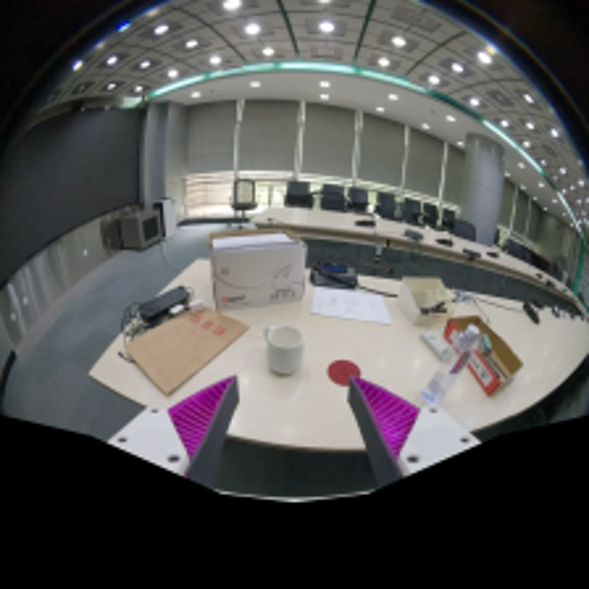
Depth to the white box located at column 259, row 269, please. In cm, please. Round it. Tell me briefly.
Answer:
73 cm, roughly.
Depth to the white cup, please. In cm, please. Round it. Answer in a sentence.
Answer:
It's 51 cm away.
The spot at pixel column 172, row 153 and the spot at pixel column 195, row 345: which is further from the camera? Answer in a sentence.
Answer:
The spot at pixel column 172, row 153 is the farther one.
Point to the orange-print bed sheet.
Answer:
I'd need a view that shows the orange-print bed sheet, and this one doesn't.
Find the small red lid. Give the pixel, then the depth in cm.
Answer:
column 343, row 372, 57 cm
